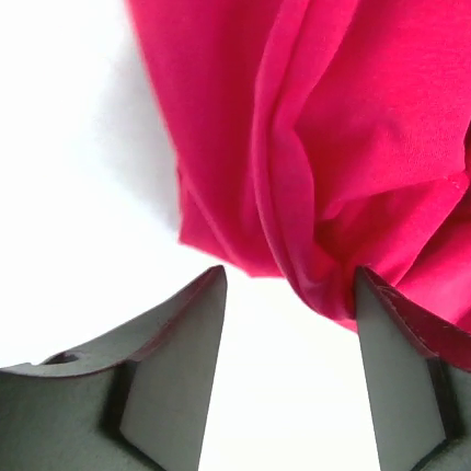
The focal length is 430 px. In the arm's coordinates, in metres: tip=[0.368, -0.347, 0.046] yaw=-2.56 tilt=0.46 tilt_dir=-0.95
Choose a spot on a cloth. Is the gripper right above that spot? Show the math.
Cloth: at (423, 119)
Spot straight below the gripper: (287, 275)
Gap right in the picture ~ 0.038 m
Gap up in the picture ~ 0.055 m
Picture right, in the arm's axes = (cos(yaw), sin(yaw)) = (cos(-2.56), sin(-2.56)) = (-0.836, -0.549)
Picture up, in the arm's axes = (-sin(yaw), cos(yaw)) = (0.549, -0.836)
Move = gap right * picture right + gap up * picture up = 0.038 * (-0.836, -0.549) + 0.055 * (0.549, -0.836) = (-0.002, -0.067) m
Target = tip + move = (0.368, -0.347) + (-0.002, -0.067) = (0.366, -0.414) m
Distance to move = sqrt((-0.002)**2 + (-0.067)**2) = 0.067 m
Lined up (within 0.02 m)? 0.067 >= 0.02, so no
